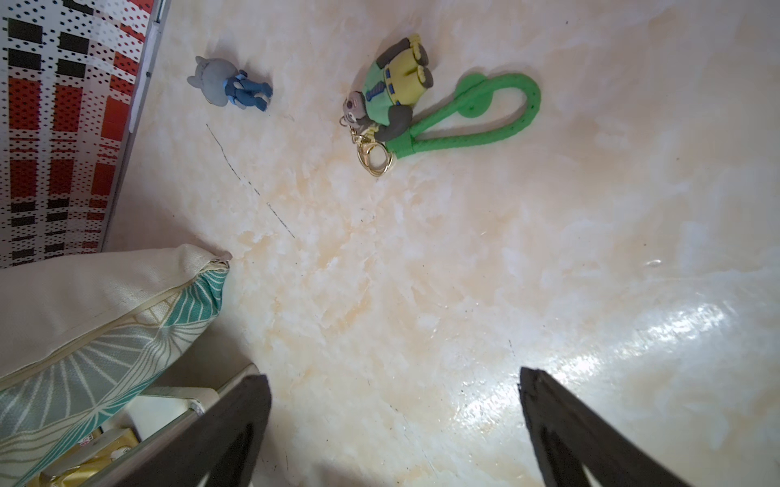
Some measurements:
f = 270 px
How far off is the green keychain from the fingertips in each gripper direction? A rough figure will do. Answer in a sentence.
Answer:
In the end effector's own frame, reaching the green keychain takes a move of 11 millimeters left, 80 millimeters up and 129 millimeters forward.
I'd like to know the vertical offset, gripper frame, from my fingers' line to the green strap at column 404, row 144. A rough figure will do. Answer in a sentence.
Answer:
Relative to where the jaws point in the wrist view, the green strap is 59 millimeters up.
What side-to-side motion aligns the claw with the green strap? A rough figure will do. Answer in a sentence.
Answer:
The horizontal offset in the image from the tool tip to the green strap is 7 millimeters right.
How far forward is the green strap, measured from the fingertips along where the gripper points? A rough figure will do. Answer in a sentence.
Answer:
The gripper's remaining advance to be level with the green strap is 127 millimeters.
